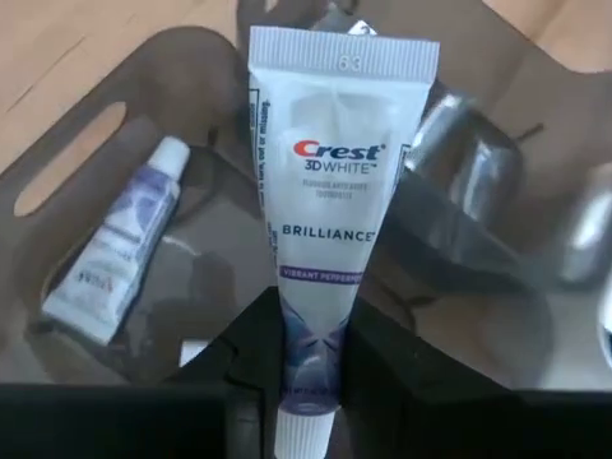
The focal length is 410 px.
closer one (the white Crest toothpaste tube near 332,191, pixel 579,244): the white Crest toothpaste tube near 332,191
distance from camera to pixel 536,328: 0.18 meters
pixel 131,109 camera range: 0.17 meters
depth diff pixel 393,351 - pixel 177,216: -0.15 meters
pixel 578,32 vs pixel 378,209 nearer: pixel 378,209
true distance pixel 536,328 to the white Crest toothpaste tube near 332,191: 0.15 meters
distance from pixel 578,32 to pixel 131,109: 0.36 meters
